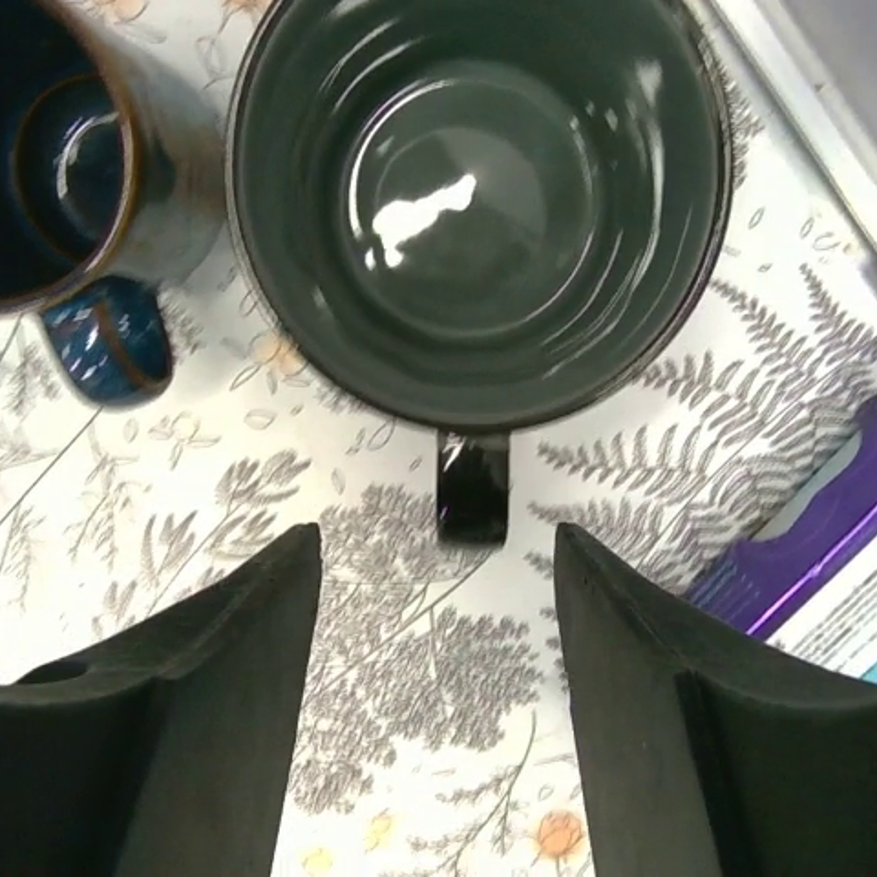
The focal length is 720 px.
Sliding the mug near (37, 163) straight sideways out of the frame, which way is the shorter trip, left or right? left
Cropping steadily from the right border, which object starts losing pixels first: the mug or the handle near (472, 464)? the handle
